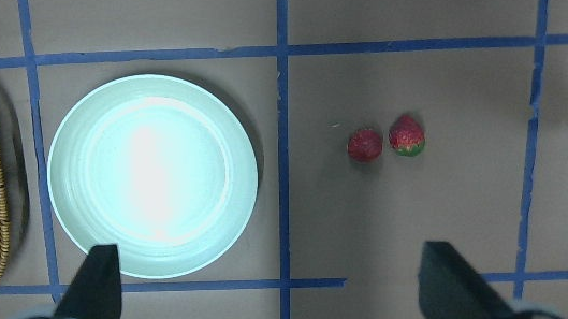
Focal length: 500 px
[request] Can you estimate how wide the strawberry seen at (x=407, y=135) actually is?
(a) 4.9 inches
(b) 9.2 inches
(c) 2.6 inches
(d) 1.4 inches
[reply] (d) 1.4 inches
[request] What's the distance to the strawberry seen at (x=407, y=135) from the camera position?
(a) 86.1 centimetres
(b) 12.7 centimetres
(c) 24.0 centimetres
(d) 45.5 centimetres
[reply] (d) 45.5 centimetres
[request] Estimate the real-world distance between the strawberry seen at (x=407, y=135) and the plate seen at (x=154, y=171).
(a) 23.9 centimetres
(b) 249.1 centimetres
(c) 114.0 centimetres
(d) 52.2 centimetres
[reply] (a) 23.9 centimetres
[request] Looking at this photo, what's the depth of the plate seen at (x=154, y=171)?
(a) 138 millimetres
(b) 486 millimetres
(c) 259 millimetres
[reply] (b) 486 millimetres
